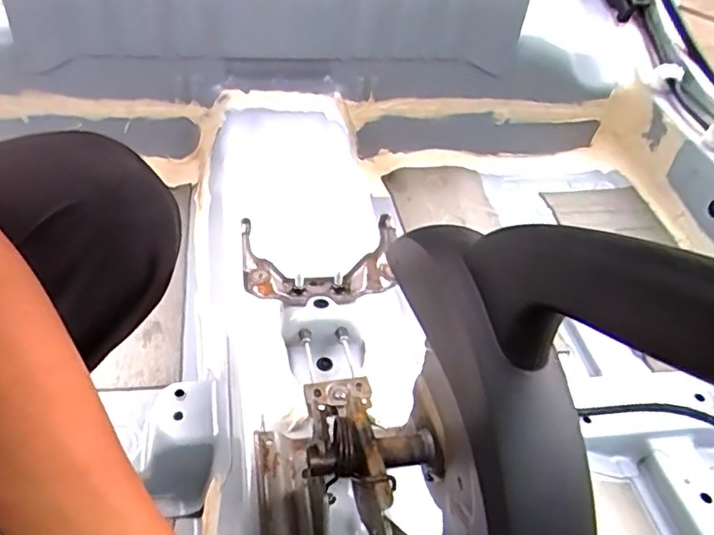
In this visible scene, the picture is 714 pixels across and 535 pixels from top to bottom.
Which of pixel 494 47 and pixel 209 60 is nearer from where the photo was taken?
pixel 209 60

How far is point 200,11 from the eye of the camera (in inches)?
33.18

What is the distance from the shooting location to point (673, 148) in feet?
3.437

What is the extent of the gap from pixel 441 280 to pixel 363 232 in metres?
0.626

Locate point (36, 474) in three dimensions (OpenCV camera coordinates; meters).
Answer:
(-0.134, 0.087, 0.238)

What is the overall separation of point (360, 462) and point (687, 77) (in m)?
1.006

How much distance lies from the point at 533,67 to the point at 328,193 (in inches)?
16.96

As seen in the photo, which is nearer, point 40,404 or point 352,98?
point 40,404

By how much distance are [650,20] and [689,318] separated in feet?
4.090

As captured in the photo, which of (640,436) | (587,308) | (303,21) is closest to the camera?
(587,308)

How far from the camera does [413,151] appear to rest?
108.8 centimetres

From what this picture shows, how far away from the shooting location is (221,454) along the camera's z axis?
0.560 m

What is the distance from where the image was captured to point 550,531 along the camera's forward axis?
1.009 feet

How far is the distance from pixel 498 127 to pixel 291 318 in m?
0.679

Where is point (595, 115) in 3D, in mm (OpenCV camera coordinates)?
(448, -287, 1144)

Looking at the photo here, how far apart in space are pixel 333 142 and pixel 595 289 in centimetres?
75.4

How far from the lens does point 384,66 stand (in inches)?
37.51

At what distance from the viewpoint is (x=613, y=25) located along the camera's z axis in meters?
1.197

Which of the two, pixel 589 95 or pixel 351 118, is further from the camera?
pixel 589 95

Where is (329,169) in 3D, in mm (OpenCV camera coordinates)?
(-46, -160, 955)

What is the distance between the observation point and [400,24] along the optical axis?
89.9cm

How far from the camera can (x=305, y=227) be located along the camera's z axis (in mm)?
970

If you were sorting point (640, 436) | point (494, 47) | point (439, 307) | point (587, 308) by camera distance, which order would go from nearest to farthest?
point (587, 308) → point (439, 307) → point (640, 436) → point (494, 47)
